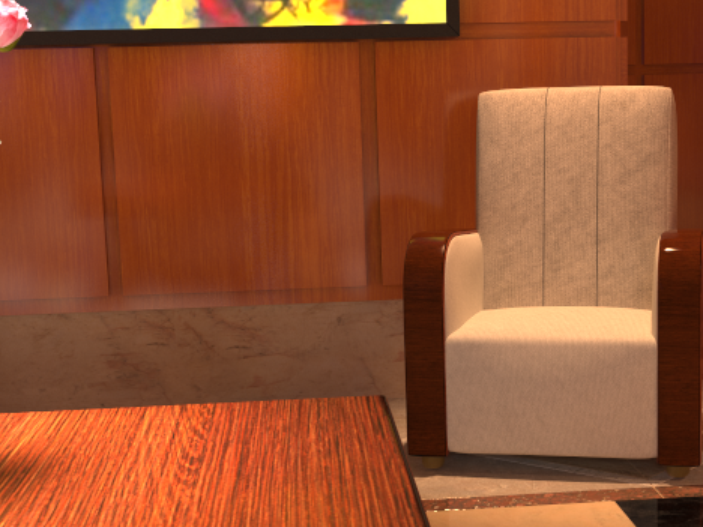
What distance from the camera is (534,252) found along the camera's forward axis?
363 centimetres

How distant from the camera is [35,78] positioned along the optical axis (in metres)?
4.06

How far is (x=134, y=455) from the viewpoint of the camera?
5.07 feet

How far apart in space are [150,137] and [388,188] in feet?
2.42

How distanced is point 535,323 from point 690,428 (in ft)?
1.52

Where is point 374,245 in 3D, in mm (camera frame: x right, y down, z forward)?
(75, -56, 4187)

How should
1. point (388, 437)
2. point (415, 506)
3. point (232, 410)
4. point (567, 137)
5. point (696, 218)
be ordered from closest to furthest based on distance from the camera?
point (415, 506)
point (388, 437)
point (232, 410)
point (567, 137)
point (696, 218)

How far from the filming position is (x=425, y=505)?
3092 mm

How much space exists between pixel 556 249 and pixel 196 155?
118 cm

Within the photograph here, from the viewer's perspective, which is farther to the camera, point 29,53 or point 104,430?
point 29,53

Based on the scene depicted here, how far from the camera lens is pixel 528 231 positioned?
3.63 meters

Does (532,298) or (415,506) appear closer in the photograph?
(415,506)

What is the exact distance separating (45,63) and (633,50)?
3.21 meters

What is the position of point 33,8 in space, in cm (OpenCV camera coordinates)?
(-92, -74, 398)

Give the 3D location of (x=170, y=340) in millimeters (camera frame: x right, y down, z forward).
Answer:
(-565, 241, 4209)

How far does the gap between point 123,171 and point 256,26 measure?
60 centimetres

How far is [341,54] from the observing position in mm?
4096

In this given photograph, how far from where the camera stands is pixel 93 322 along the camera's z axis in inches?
165

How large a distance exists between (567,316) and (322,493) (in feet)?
6.84

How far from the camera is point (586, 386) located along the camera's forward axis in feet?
10.5

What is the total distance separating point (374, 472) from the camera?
1.43m

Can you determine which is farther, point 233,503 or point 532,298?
point 532,298

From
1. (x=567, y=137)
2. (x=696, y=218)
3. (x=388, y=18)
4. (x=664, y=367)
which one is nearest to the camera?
(x=664, y=367)
